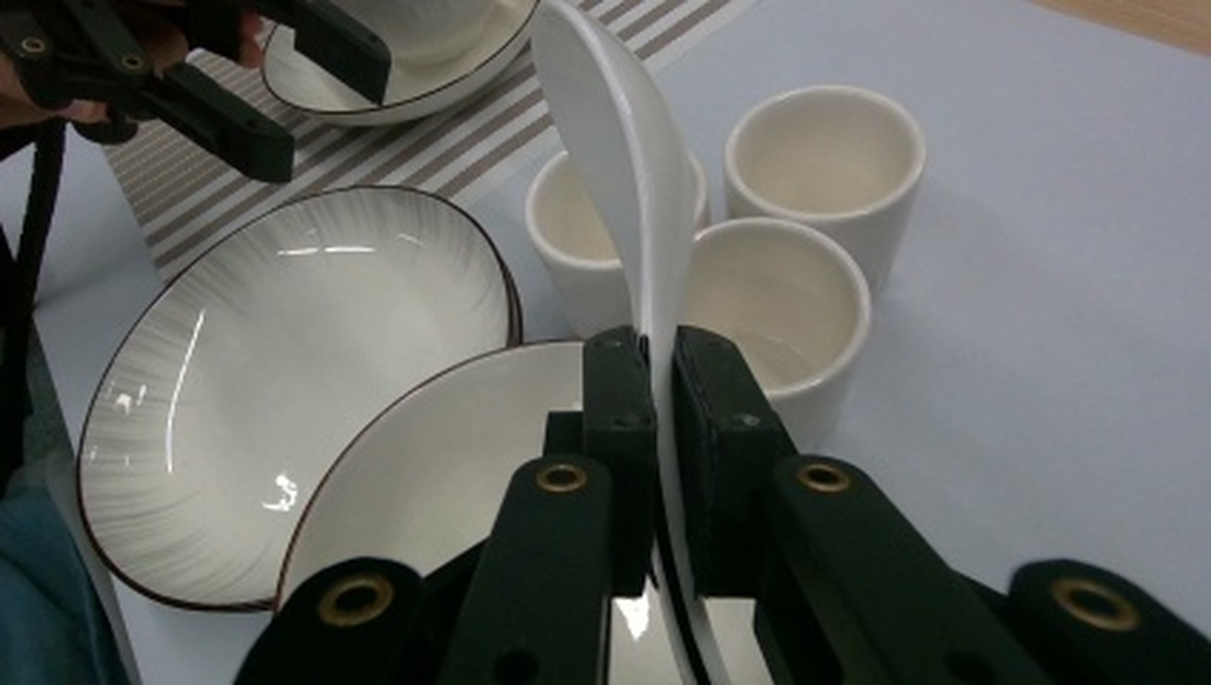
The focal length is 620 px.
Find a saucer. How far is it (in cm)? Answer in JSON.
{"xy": [304, 84], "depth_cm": 37.9}
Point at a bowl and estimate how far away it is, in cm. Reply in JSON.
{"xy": [355, 292], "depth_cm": 28.9}
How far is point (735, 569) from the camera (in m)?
0.077
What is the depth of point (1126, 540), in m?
0.190
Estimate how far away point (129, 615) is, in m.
0.245
